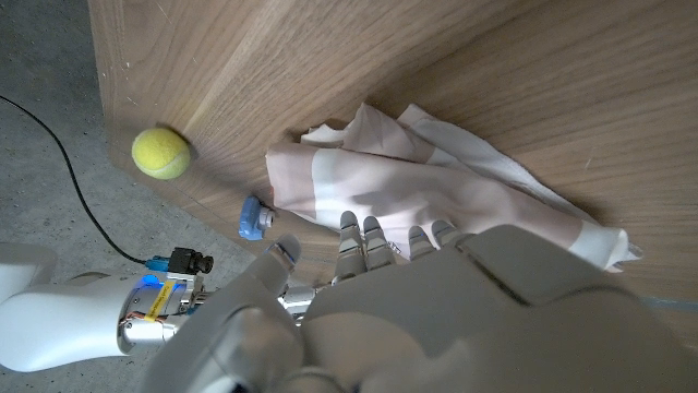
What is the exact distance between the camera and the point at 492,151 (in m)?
0.17

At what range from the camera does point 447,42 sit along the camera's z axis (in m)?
0.14

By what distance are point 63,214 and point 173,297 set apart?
1035mm

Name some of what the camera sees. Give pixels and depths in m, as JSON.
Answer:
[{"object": "cloth", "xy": [437, 179], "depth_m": 0.167}]

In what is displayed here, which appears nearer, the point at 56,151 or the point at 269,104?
the point at 269,104

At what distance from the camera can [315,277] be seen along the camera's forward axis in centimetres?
81.8

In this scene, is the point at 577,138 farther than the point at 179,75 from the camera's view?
No

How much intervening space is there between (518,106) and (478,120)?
23mm

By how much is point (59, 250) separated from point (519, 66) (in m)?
1.33

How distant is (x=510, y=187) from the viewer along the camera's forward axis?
0.552ft

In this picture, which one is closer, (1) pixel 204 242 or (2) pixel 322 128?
(2) pixel 322 128

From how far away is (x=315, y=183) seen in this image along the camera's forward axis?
7.89 inches

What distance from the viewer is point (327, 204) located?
7.96 inches

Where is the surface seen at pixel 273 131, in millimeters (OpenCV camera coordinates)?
(-78, -74, 272)

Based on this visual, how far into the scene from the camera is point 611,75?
0.12 m

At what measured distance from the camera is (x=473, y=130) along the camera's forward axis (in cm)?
17.1

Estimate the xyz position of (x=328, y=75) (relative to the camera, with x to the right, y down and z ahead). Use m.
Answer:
(-0.011, -0.090, 0.185)

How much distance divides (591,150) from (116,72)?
49.9cm
